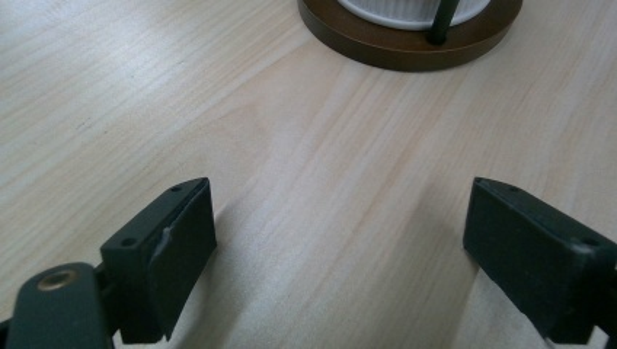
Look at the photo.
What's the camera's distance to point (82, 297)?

0.051 metres

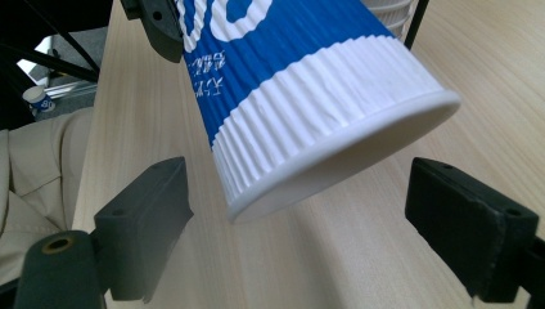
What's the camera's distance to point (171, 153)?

0.218 metres

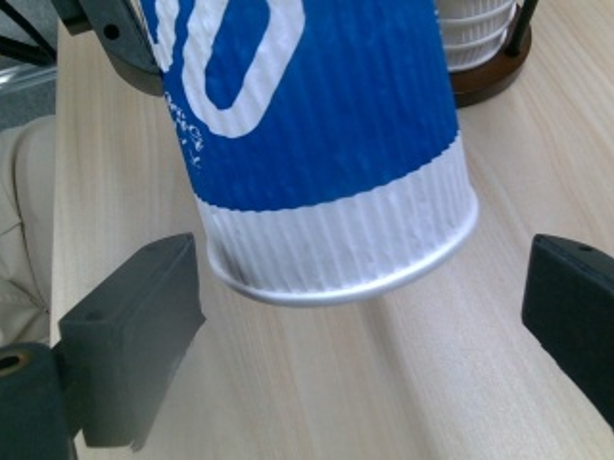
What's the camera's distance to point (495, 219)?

0.198 metres

